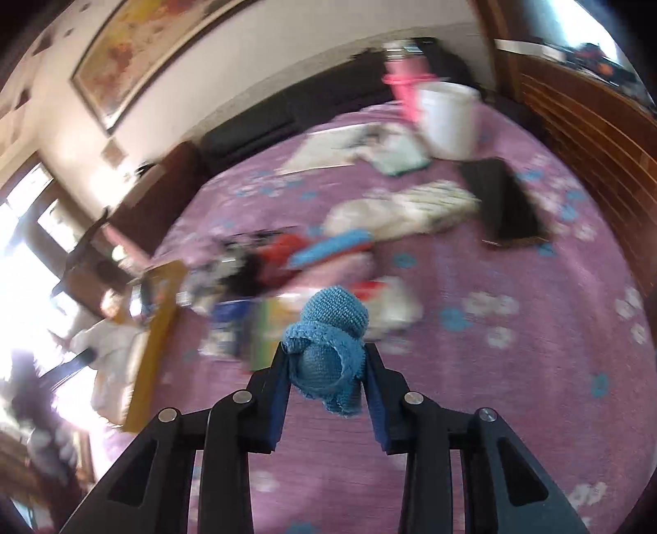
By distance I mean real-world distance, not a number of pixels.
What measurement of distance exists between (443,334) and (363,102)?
1.425m

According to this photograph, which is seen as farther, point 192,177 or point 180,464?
point 192,177

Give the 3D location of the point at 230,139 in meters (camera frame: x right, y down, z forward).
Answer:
(-0.631, -0.964, 1.411)

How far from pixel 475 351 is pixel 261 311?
0.693 ft

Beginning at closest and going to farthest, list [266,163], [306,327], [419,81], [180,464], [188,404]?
[180,464], [306,327], [188,404], [419,81], [266,163]

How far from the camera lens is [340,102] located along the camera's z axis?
1.158m

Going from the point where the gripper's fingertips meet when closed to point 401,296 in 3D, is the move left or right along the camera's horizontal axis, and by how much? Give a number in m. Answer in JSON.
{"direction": "right", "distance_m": 0.056}

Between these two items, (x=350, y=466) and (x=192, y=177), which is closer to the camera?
(x=350, y=466)

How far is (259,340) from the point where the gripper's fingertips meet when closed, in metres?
0.135

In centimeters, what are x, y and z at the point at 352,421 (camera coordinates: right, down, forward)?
(2.2, 10.9, 17.7)

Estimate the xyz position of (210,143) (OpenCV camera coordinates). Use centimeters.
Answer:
(-80.1, -98.5, 144.9)

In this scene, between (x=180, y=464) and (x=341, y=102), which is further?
(x=341, y=102)

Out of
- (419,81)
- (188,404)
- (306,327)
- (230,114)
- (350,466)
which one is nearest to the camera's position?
(306,327)

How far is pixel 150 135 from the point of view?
1.524m

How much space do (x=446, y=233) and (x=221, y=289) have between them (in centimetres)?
29.6

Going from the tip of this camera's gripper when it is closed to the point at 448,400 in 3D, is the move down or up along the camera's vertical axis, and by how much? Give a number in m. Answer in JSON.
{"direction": "down", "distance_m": 0.050}

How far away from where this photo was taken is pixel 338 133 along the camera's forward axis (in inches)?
20.10

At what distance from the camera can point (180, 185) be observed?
4.879 ft

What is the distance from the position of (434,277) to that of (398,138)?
233 mm

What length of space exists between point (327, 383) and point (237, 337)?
191 mm

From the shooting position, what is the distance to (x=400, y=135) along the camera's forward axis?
31.6 cm

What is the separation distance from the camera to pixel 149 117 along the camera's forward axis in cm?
138.1

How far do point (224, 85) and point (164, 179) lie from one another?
2.584 ft

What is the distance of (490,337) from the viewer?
6.58 inches

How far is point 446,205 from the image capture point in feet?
0.752

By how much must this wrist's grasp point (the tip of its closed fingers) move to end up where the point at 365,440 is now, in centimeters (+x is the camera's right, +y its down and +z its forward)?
(3.0, 8.2, 3.5)

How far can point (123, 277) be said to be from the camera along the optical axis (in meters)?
0.821
